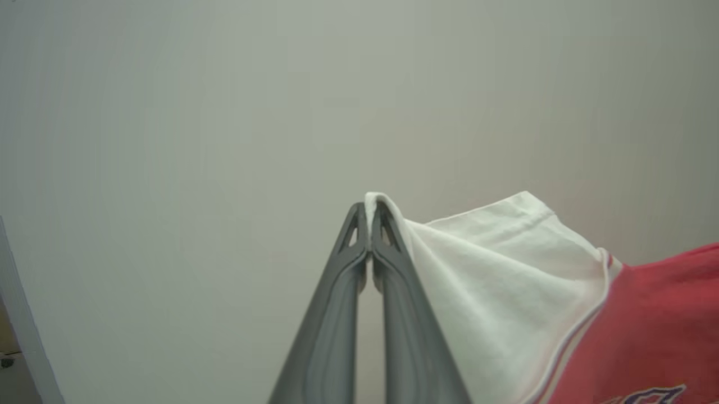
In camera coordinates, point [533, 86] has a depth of 0.28 m.
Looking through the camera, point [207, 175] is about 0.28 m away.
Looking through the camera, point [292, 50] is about 0.27 m away.
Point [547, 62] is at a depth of 0.28 m.
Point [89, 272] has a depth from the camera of 0.29 m.
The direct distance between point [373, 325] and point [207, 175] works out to 0.24 m.
